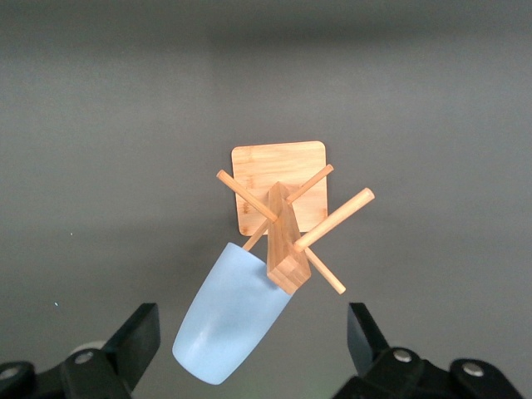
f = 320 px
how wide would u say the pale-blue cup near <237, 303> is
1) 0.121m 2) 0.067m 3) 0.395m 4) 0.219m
2)
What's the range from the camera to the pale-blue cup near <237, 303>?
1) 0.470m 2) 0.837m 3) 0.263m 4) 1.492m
3)
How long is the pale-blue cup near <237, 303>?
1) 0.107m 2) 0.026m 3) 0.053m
1)
